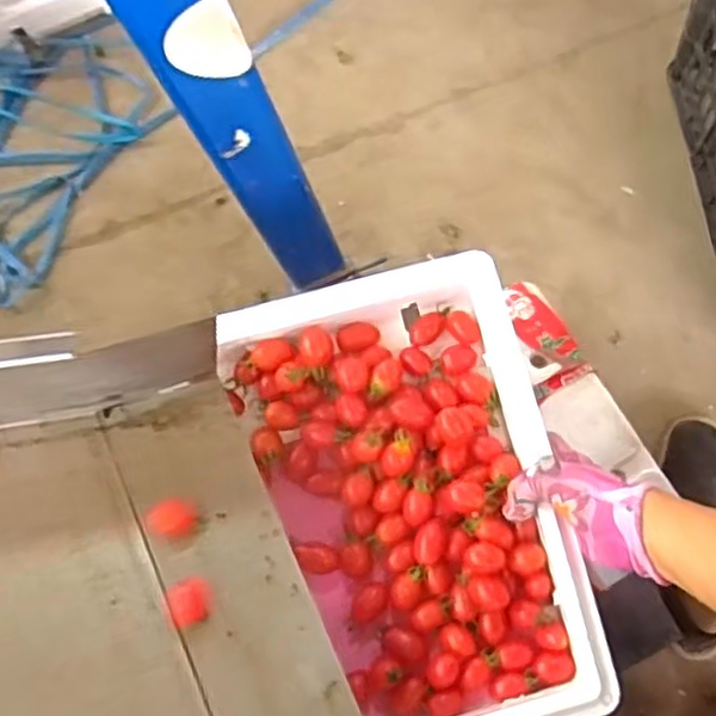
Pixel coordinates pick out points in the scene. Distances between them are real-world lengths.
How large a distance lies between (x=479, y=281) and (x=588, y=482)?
0.577ft

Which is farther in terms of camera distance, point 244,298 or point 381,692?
point 244,298

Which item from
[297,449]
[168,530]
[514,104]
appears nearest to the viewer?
[168,530]

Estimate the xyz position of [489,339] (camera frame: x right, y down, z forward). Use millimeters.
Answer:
(107, -13, 576)

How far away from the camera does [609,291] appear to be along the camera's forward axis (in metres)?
0.869

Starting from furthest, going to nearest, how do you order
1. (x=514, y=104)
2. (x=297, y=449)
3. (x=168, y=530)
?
(x=514, y=104) → (x=297, y=449) → (x=168, y=530)

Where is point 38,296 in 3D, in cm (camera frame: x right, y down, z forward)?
(-34.6, -6.6, 99.6)

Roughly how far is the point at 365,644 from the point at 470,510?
127mm

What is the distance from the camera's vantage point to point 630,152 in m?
0.903

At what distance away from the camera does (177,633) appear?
50.8cm

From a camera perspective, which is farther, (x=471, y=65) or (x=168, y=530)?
(x=471, y=65)

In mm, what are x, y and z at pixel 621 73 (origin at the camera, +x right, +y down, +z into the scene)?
(333, -349, 922)

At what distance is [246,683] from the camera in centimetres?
49.7

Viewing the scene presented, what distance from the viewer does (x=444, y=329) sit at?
2.004ft

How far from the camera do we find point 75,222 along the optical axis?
39.74 inches

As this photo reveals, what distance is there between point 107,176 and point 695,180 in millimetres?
699

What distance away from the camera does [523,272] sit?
0.897 metres

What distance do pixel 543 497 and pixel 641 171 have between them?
548 mm

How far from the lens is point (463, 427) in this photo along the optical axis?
0.564 metres

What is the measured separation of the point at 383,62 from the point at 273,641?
28.68 inches

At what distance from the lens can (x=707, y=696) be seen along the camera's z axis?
72.8cm

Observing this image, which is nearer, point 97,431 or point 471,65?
point 97,431

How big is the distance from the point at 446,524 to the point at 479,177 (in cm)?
50.8
